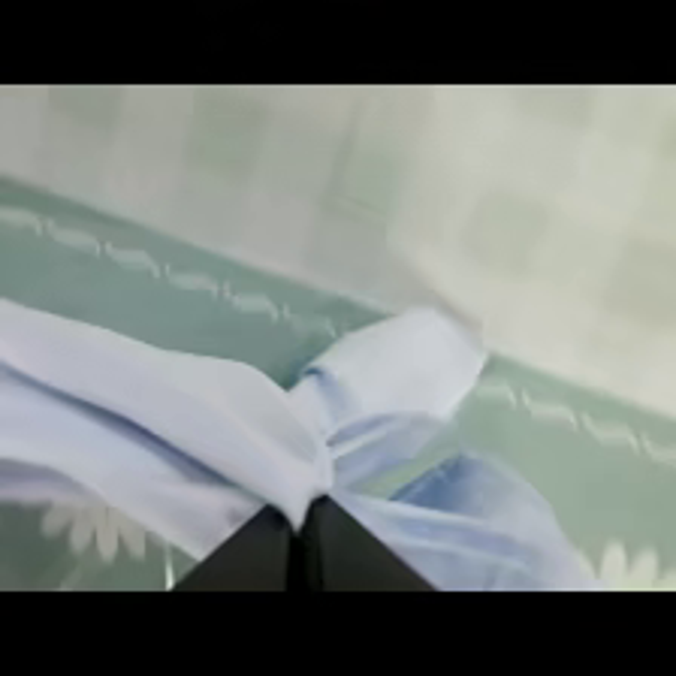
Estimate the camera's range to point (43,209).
39.1 cm
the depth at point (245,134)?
37.7 cm
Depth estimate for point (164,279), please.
39.4 cm
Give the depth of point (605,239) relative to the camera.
37.1 cm
